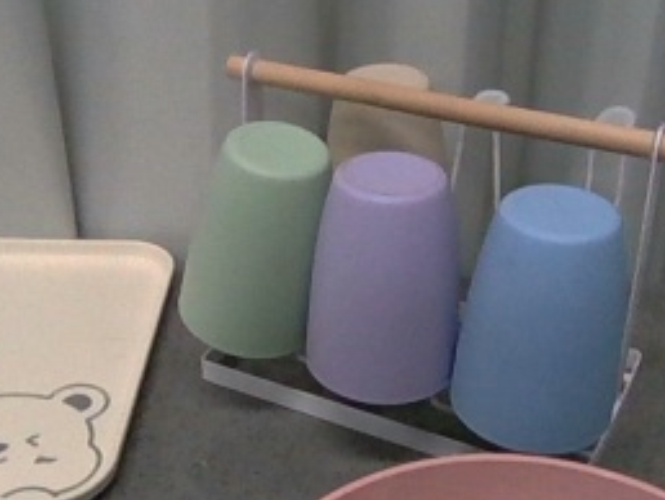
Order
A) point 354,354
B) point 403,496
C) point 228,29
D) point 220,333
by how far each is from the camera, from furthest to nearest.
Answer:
point 228,29
point 220,333
point 354,354
point 403,496

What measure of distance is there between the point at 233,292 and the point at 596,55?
30.7 centimetres

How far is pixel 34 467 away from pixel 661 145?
352mm

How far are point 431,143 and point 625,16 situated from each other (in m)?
0.179

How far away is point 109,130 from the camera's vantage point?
693 mm

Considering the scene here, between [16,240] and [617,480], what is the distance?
486mm

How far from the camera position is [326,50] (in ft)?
2.232

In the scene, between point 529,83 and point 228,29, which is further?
point 529,83

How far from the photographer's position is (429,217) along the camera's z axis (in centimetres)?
46.6

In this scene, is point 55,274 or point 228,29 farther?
point 55,274

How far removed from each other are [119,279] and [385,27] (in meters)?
0.245

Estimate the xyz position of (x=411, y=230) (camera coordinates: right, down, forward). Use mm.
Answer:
(35, -8, 466)

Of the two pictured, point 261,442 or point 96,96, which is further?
point 96,96

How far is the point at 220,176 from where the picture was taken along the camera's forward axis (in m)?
0.510

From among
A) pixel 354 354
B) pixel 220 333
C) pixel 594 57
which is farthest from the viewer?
pixel 594 57

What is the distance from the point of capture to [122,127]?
68.9 centimetres

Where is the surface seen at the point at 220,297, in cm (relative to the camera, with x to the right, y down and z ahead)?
(-5.8, 2.5, 52.9)

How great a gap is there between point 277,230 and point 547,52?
28.7 centimetres

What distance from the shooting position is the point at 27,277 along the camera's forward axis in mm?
704

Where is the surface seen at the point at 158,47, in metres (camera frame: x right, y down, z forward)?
(-0.110, -0.127, 0.651)

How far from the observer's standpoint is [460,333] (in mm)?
486

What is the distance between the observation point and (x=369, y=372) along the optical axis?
0.498 meters

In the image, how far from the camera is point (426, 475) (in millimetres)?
391
